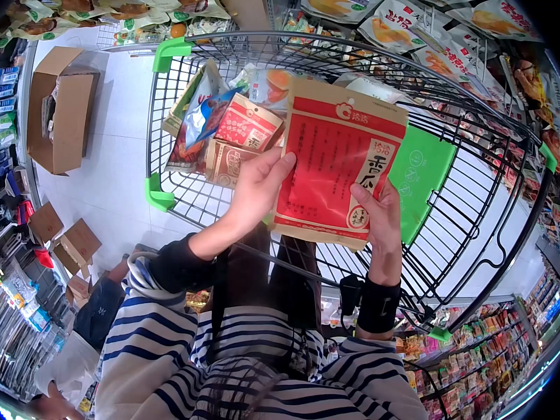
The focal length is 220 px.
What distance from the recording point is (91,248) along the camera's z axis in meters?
1.251

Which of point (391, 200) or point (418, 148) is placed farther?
point (418, 148)

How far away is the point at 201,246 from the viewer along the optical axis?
0.829 feet

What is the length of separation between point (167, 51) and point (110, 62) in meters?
0.941

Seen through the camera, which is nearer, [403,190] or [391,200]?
[391,200]

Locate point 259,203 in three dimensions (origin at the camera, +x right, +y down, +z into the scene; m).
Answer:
(-0.022, -0.008, 0.232)

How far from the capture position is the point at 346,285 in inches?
11.89

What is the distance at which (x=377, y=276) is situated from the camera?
0.941 ft

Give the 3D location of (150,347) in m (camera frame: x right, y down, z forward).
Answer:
(-0.147, 0.159, 0.178)

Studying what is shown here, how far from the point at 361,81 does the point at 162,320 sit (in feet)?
1.939

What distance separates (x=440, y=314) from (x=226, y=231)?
2.308 metres

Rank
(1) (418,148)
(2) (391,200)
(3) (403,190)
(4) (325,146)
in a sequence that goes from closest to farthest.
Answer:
(4) (325,146)
(2) (391,200)
(1) (418,148)
(3) (403,190)

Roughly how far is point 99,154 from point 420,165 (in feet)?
5.004

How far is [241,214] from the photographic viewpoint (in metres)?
0.238

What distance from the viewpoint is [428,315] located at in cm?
36.3

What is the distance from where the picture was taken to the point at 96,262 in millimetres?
1419

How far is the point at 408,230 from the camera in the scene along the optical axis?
0.445m

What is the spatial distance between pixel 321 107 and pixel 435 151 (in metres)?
0.338

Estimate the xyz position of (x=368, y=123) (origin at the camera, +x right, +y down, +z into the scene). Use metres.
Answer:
(0.103, -0.100, 0.220)

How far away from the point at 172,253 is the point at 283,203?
166mm

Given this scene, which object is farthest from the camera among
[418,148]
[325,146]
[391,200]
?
[418,148]

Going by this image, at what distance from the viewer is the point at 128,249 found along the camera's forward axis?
135.9 centimetres

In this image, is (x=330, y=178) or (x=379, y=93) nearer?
(x=330, y=178)
